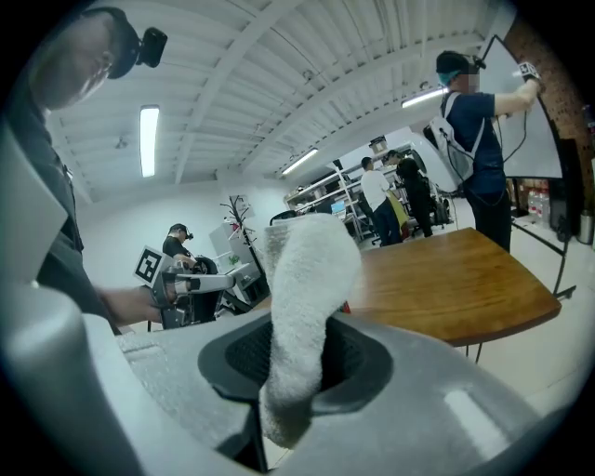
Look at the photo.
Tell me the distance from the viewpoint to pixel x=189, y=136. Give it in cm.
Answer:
140.5 centimetres
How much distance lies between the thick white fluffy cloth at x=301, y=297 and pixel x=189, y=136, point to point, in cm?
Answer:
252.4 centimetres
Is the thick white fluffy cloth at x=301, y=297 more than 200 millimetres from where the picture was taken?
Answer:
no
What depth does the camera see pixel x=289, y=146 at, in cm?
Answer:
319.1 centimetres
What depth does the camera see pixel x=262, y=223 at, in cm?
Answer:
335.6 centimetres
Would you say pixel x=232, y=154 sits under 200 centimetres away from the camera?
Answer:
no
